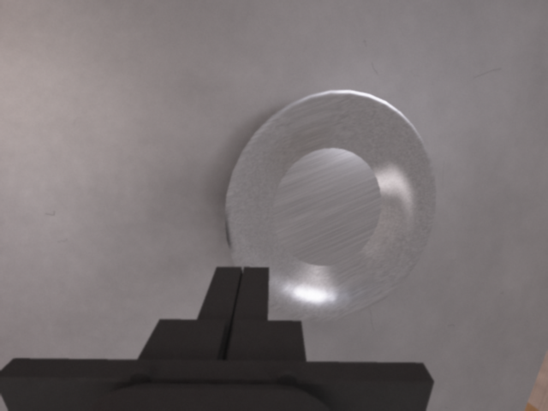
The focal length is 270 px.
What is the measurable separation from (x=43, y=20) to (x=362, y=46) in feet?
0.57

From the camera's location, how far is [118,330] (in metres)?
0.16

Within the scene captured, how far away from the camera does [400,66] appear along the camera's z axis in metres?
0.18

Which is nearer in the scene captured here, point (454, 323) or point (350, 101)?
point (350, 101)

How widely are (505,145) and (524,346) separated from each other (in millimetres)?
211

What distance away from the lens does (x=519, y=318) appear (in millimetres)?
262

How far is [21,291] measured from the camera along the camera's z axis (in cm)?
14.2

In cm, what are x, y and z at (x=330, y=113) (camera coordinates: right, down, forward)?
(3.4, -5.5, 15.8)

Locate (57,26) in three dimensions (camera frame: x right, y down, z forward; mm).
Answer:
(-104, -87, 128)

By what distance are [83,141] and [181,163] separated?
4.9 cm

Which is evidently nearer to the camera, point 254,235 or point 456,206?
point 254,235

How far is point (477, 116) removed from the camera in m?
0.21

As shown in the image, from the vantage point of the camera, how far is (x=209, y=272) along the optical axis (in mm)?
169

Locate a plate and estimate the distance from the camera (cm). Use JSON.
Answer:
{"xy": [331, 204], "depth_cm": 18.0}

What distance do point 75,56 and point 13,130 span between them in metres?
0.05

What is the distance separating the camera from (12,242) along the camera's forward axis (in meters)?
0.14

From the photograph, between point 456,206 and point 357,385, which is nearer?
point 357,385

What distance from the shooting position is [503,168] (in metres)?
0.22
